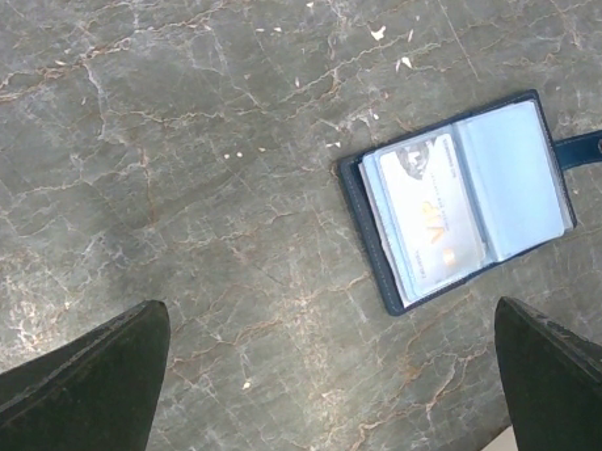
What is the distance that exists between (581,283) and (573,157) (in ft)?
0.303

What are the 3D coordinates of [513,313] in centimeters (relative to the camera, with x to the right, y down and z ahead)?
(5.0, 2.1, 13.0)

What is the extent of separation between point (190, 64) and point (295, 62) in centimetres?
6.1

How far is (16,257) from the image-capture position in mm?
293

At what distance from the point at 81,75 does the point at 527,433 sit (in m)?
0.275

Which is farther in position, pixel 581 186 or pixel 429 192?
pixel 581 186

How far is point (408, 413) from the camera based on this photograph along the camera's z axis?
1.176 feet

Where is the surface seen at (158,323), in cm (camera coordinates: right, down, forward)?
(-3.5, 2.4, 14.1)

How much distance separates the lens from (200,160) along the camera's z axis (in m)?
0.320

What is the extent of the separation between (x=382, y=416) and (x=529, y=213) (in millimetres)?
166

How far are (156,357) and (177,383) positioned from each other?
0.615ft

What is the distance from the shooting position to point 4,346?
29.1cm

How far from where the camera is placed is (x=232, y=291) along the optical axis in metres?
0.325

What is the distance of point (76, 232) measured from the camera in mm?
301

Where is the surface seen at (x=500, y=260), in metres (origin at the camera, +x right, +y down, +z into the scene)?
(0.133, 0.023, 0.370)

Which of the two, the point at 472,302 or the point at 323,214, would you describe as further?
the point at 472,302

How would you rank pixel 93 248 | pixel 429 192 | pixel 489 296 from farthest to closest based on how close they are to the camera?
pixel 489 296, pixel 429 192, pixel 93 248

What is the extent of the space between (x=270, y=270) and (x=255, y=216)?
33 millimetres

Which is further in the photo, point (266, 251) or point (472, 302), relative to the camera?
point (472, 302)

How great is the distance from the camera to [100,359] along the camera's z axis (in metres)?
0.107

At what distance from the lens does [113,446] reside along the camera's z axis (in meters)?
0.112

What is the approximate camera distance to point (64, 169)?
0.300 meters

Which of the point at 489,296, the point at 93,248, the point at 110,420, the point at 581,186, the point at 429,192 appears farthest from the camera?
the point at 581,186
